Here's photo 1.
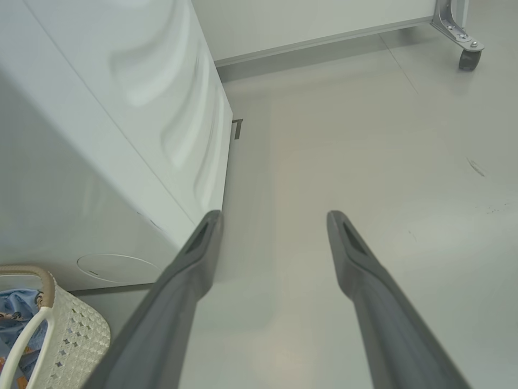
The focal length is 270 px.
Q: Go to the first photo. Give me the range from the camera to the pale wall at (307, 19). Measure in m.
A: roughly 0.754 m
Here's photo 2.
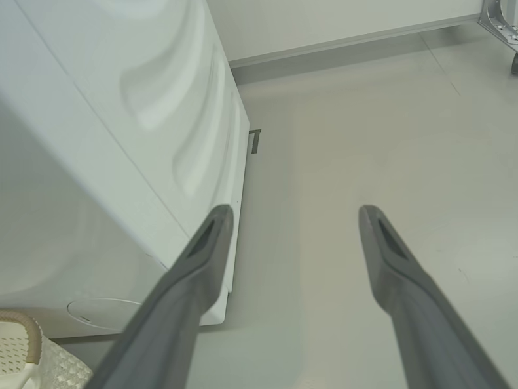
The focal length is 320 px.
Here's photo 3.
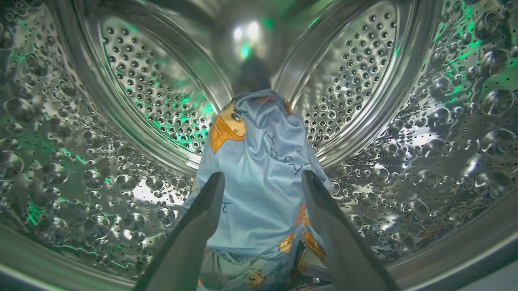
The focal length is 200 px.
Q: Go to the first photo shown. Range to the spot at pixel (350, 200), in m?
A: roughly 0.500 m
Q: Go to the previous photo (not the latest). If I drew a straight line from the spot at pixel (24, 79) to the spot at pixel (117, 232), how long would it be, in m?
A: roughly 0.130 m
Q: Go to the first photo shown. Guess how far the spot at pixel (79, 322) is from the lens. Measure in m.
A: roughly 0.349 m
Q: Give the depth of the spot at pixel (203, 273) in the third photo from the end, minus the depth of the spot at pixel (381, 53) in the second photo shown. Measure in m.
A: -0.847 m
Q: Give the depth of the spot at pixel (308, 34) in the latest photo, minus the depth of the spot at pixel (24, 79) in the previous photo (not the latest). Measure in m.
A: 0.089 m
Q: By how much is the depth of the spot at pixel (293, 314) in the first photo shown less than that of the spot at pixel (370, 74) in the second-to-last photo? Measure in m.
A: 0.481 m
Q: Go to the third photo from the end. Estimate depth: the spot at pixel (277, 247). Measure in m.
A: roughly 0.470 m
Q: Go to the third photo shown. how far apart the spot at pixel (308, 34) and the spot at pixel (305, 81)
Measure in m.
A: roughly 0.065 m
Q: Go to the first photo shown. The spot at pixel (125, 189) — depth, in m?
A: roughly 0.259 m
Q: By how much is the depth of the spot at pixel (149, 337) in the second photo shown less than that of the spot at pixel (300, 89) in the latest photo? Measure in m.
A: 0.258 m
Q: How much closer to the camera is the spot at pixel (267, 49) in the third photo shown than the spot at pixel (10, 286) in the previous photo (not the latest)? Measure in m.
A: 0.058 m
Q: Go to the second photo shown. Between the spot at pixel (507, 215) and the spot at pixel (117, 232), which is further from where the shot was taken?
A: the spot at pixel (507, 215)
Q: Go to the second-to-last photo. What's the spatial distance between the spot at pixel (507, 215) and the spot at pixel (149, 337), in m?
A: roughly 0.560 m
